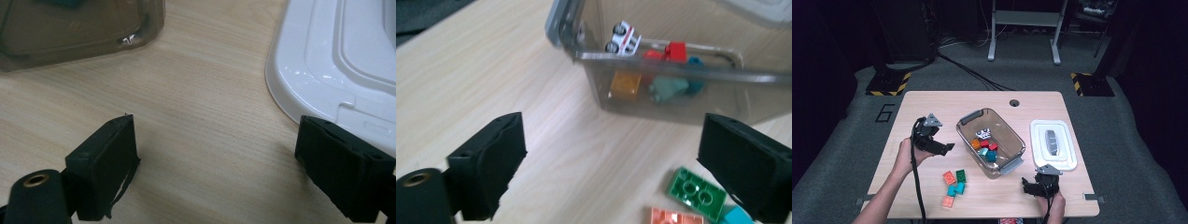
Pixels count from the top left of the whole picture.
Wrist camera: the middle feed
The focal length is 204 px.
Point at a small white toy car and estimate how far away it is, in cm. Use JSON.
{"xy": [623, 37], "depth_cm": 25.8}
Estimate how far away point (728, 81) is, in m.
0.133
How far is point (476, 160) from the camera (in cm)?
6.1
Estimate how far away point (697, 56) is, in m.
0.292
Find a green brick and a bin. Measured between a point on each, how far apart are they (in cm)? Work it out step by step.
Green brick: pixel (697, 193), depth ≈ 20.6 cm
Bin: pixel (676, 77), depth ≈ 13.8 cm
Difference across the image ≈ 11.7 cm
Depth difference = 20.6 − 13.8 = 6.8 cm
Straight-line distance = √(difference across the image² + depth difference²) = √(11.7² + 6.8²) = 13.5 cm
